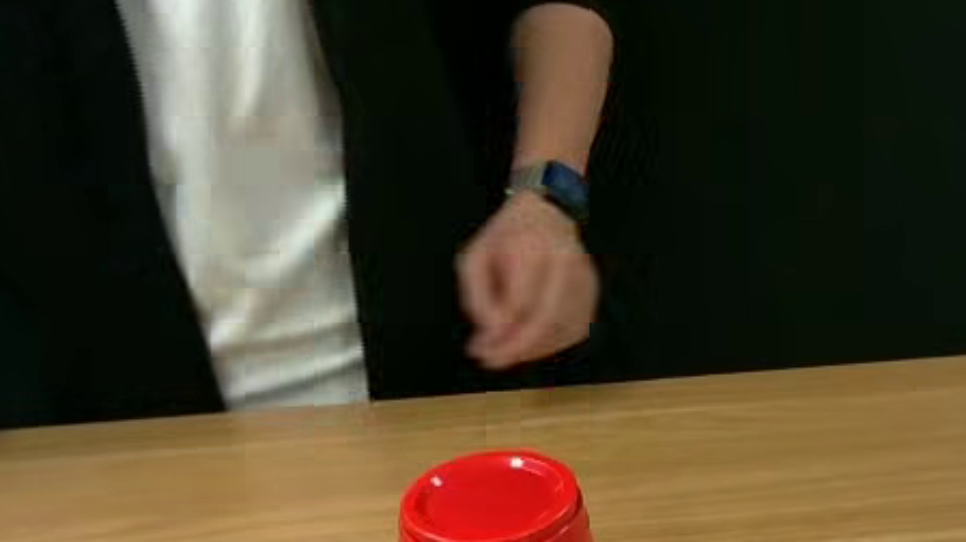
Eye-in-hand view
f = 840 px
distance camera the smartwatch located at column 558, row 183 0.599 meters
